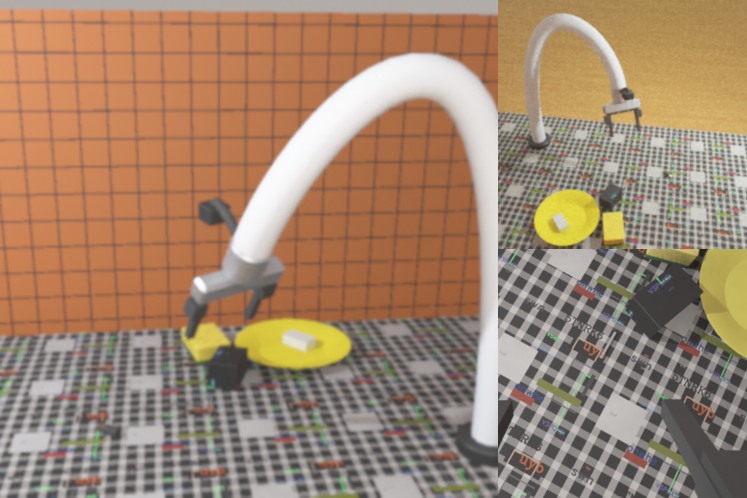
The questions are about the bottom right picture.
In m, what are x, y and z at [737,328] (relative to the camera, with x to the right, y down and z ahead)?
(0.150, -0.059, 0.350)

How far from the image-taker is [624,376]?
0.322m

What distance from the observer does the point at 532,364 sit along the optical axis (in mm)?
301

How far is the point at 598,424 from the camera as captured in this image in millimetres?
308

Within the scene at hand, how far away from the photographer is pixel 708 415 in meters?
0.336

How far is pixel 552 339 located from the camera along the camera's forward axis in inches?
12.19

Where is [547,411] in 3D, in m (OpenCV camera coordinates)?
(-0.093, 0.047, 0.298)

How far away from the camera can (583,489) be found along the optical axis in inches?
11.64

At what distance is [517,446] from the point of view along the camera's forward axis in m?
0.286

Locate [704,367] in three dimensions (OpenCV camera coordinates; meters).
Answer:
(0.106, -0.008, 0.343)

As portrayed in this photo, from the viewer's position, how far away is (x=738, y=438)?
340 millimetres

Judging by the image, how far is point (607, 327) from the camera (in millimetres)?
325
